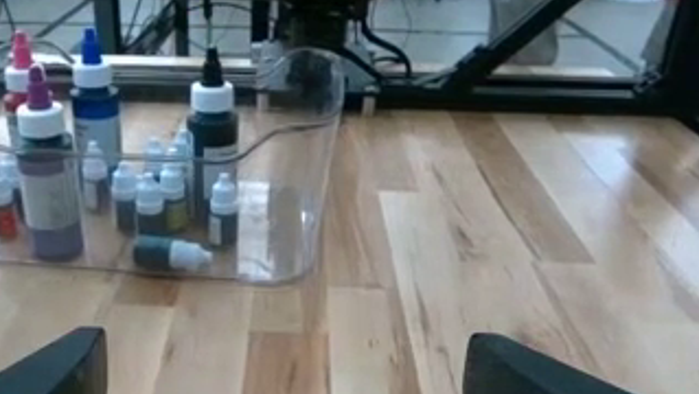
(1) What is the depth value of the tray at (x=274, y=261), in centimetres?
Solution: 43.1 centimetres
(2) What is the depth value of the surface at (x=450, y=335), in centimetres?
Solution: 39.8 centimetres
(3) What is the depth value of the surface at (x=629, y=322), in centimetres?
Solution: 42.6 centimetres
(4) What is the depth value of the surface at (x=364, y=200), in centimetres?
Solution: 55.1 centimetres
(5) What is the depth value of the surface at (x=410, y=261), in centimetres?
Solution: 47.1 centimetres
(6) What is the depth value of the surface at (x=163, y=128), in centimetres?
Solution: 65.9 centimetres
